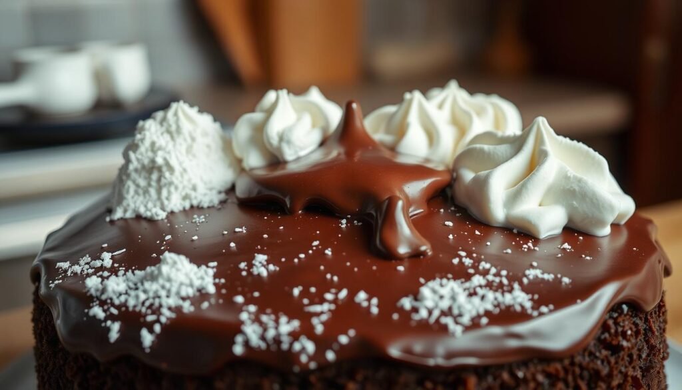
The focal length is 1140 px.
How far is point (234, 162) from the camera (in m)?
0.788
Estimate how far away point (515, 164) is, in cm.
72.5
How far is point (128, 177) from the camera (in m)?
0.755
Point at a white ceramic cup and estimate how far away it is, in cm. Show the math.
Location: (120, 71)
Opposite edges: (98, 41), (140, 100)
Size in pixels = √((140 − 98)² + (100 − 41)²) = 72 px
True size ≈ 7.5 cm
Distance = focal length × true size / size in pixels = 1140 × 7.5 / 72 = 118.8 cm
